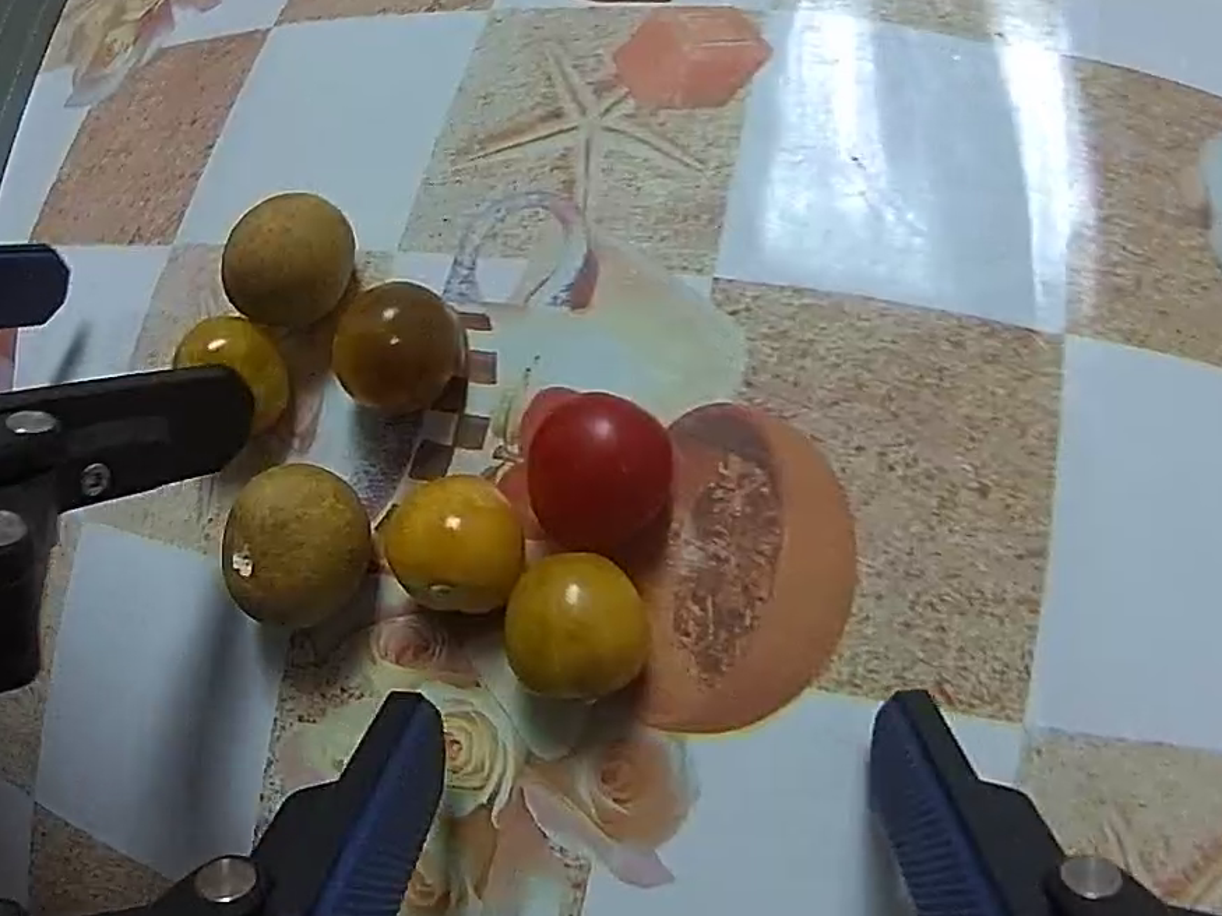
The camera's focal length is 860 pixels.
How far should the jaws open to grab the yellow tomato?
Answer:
Approximately 0.8 inches
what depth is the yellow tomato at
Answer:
Approximately 4.7 inches
